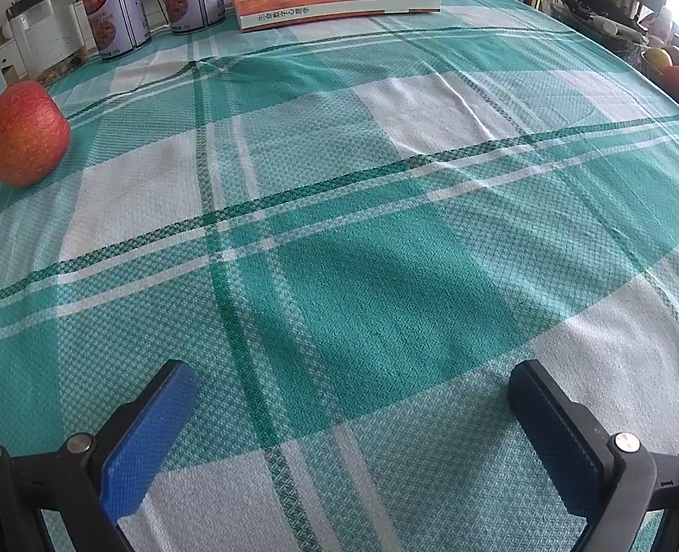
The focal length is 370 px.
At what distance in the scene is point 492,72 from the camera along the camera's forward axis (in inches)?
8.70

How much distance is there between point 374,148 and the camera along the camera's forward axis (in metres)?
0.171

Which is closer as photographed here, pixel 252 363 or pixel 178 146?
pixel 252 363

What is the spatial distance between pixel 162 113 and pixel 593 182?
26.3 cm

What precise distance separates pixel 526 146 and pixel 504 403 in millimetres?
140

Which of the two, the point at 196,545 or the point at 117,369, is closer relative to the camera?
the point at 196,545

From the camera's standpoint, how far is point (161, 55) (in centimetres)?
26.8

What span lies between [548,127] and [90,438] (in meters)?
0.255

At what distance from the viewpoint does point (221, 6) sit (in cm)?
29.8

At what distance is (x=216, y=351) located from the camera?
4.65 inches

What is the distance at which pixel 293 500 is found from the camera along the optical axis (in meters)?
0.092

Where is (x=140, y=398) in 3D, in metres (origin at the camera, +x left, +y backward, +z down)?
(0.054, -0.086, 0.034)

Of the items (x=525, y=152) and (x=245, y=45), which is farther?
(x=245, y=45)

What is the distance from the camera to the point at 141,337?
0.121m

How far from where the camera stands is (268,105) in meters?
0.197

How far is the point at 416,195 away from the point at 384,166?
0.023 metres

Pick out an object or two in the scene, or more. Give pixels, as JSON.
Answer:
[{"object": "apple", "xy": [26, 134]}]

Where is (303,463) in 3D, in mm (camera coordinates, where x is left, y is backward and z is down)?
(11, -98, 55)
